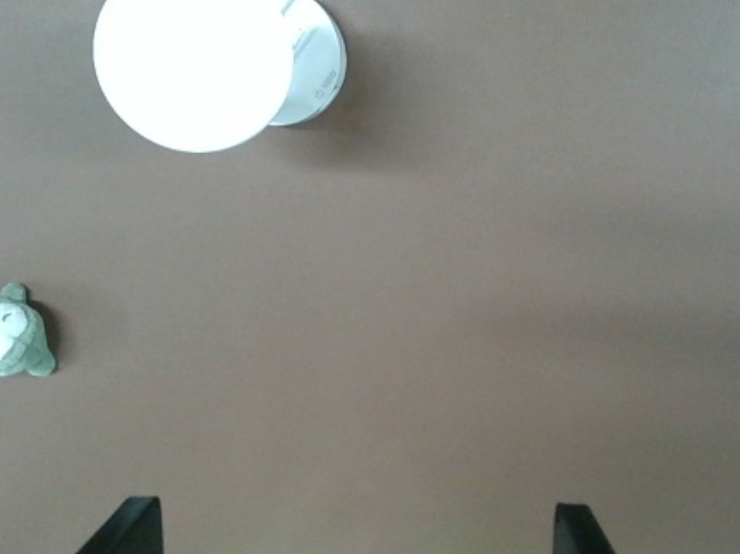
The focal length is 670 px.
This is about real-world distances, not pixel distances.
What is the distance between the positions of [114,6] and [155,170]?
27.0cm

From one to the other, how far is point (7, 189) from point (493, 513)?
601mm

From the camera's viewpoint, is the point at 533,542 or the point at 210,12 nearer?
the point at 210,12

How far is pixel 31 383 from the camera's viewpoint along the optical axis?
0.723 meters

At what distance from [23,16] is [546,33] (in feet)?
1.575

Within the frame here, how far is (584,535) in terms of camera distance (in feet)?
0.421

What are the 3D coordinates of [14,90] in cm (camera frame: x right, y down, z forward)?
(-33.7, -17.7, 64.7)

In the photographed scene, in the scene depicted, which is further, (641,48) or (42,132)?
(42,132)

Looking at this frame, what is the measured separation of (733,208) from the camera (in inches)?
23.99

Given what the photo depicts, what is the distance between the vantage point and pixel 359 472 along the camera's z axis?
0.712m

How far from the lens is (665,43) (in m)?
0.581

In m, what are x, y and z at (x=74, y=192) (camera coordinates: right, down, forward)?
(-0.289, -0.082, 0.667)

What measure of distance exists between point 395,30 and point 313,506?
1.637 ft

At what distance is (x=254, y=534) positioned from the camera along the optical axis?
74.3cm

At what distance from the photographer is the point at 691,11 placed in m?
0.573

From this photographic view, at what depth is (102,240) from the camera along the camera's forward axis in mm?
677

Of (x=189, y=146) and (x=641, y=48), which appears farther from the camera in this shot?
(x=641, y=48)

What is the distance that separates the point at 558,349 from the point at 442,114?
25.8 centimetres

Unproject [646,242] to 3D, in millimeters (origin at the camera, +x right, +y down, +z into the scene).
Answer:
(265, -33, 625)

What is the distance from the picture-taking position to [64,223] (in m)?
0.676

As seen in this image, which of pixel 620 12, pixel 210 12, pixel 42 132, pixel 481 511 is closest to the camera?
pixel 210 12

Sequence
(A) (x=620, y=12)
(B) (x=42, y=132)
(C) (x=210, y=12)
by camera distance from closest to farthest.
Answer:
(C) (x=210, y=12), (A) (x=620, y=12), (B) (x=42, y=132)

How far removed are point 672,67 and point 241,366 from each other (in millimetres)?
504
